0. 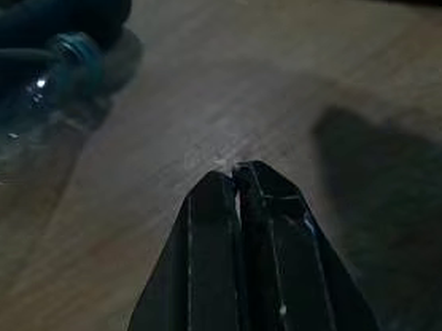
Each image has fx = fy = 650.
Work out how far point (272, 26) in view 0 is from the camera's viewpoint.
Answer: Approximately 30.9 centimetres.
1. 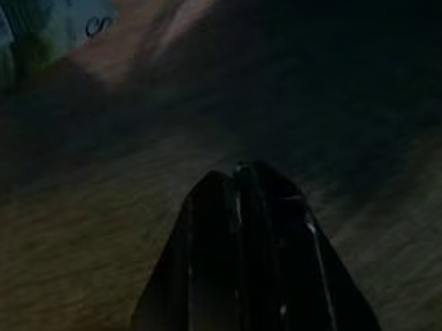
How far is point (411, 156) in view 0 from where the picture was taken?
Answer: Approximately 23.7 centimetres.
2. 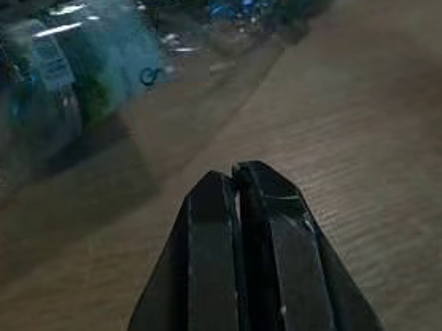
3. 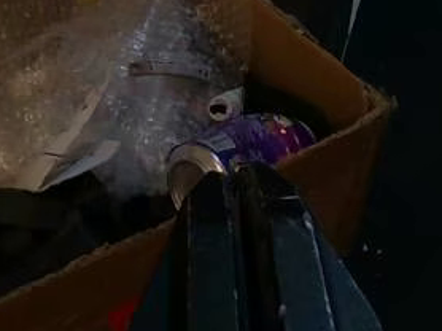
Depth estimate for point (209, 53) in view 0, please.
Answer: Approximately 30.1 centimetres.
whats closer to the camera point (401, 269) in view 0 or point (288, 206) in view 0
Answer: Point (288, 206) in view 0.
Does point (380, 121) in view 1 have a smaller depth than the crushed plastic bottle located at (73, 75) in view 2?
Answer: Yes.
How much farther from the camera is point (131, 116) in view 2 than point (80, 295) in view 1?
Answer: 11.9 centimetres.
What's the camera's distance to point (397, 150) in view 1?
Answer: Approximately 18.4 centimetres.
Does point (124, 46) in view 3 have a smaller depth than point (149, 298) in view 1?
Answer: No.
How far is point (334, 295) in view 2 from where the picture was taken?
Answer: Approximately 7.6 centimetres.
